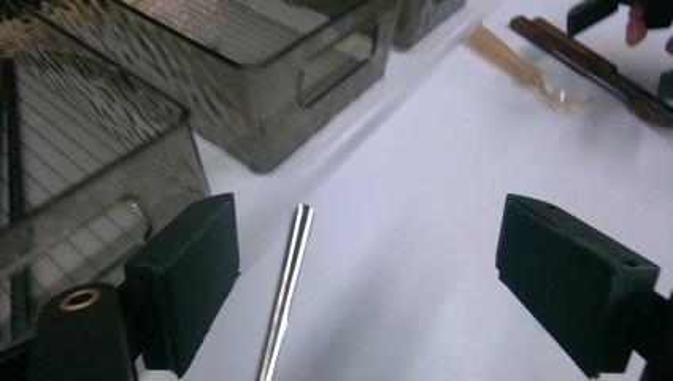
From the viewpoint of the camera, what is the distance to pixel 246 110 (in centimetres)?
17.8

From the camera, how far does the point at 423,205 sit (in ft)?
0.705

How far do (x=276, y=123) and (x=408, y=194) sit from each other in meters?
0.092

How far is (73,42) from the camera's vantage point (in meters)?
0.162

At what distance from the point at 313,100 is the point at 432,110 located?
0.107 m

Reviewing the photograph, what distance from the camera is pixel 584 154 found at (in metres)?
0.256

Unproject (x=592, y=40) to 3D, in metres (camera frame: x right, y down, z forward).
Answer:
(0.269, -0.157, 0.358)

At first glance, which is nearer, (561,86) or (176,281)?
(176,281)

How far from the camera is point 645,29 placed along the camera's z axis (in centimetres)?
26.8

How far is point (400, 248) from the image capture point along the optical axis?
0.641 ft

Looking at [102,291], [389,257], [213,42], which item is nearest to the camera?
[102,291]

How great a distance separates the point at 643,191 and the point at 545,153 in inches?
2.66

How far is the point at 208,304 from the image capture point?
82 millimetres

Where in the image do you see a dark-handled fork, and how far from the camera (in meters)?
(592, 65), 0.314 meters

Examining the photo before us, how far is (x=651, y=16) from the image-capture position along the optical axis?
0.857 ft

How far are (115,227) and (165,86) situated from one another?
11.7 centimetres

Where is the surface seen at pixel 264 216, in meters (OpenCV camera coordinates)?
(-0.042, 0.015, 0.200)

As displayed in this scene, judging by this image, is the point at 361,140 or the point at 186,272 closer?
the point at 186,272
